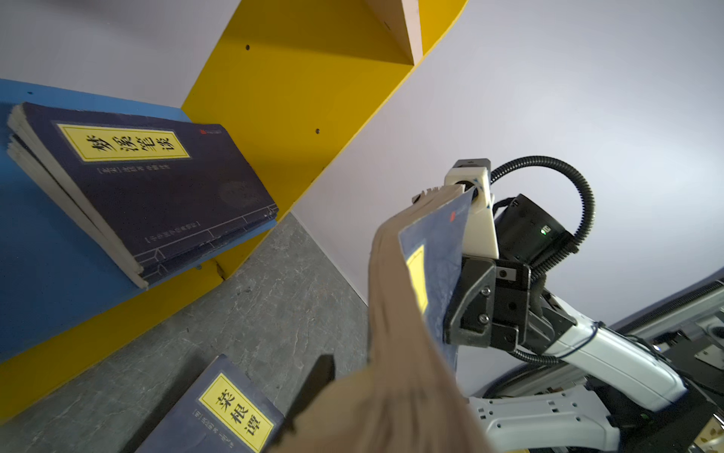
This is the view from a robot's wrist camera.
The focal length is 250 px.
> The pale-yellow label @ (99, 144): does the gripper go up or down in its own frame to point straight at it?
up
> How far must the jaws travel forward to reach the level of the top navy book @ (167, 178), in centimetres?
16.8 cm
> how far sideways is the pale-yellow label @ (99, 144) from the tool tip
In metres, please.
0.214 m left
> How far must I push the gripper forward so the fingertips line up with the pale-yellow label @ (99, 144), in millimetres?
147 mm
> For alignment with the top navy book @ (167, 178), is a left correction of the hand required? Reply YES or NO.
YES
